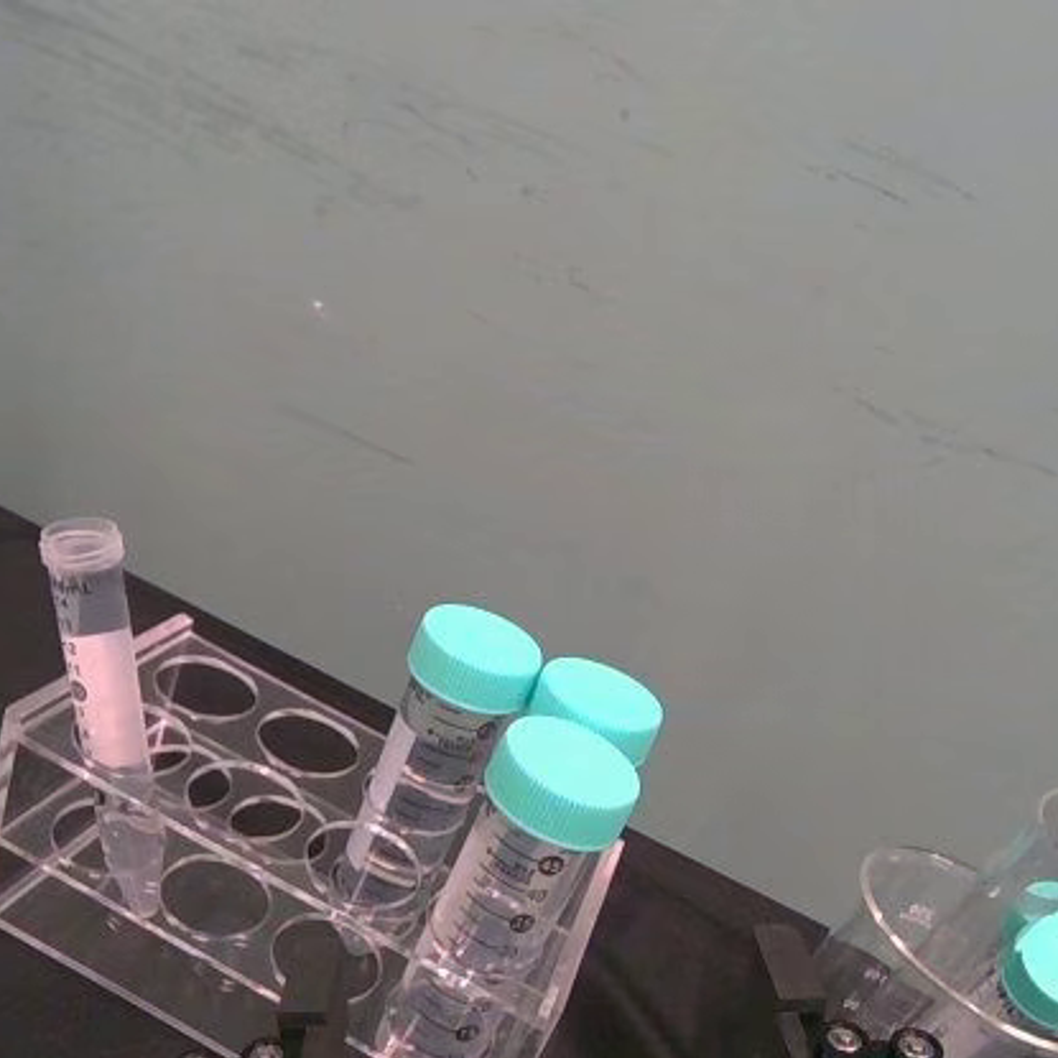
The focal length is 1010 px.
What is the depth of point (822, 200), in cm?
63.1
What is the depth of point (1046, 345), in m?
0.62
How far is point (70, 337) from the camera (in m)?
0.83
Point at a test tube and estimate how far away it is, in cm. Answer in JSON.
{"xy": [80, 549], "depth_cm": 23.4}
